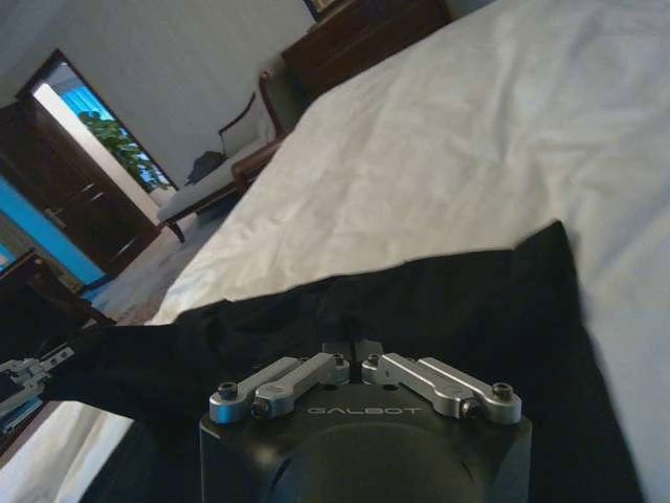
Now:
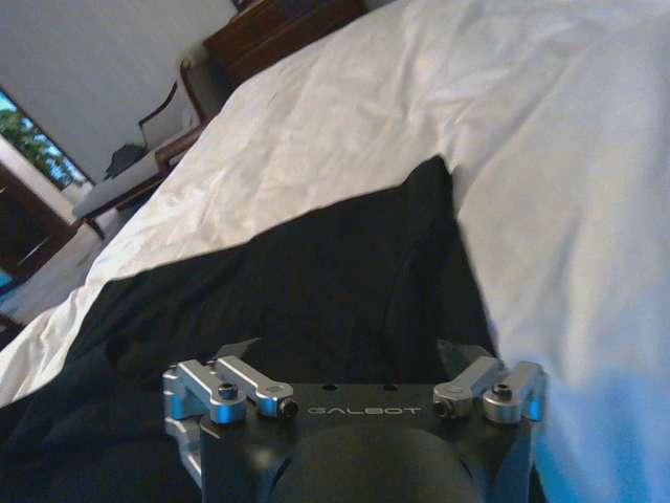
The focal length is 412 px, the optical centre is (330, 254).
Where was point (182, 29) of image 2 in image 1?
[262, 41]
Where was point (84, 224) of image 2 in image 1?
[166, 227]
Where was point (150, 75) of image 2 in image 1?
[230, 86]
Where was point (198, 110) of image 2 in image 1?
[274, 121]
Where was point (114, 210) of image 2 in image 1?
[194, 214]
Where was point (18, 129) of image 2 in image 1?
[116, 137]
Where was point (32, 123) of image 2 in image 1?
[127, 132]
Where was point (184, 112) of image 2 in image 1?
[261, 121]
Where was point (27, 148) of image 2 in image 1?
[122, 154]
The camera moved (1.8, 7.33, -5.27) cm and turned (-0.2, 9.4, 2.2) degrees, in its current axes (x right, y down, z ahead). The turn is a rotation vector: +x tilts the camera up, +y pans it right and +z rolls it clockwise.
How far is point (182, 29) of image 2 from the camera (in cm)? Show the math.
Same point in image 1: (262, 41)
Lens distortion: small
With the camera's turn undone = (262, 41) rotated by (0.2, -9.4, -2.2) degrees = (181, 34)
Disparity in y = 34 - 29 = 5 px, too small to triangulate
Depth by eye ≈ 338.1 cm
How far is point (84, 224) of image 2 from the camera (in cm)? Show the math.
Same point in image 1: (166, 227)
Lens distortion: small
With the camera's turn undone = (166, 227) rotated by (0.2, -9.4, -2.2) degrees = (80, 231)
Disparity in y = 231 - 224 = 7 px, too small to triangulate
Depth by eye ≈ 477.8 cm
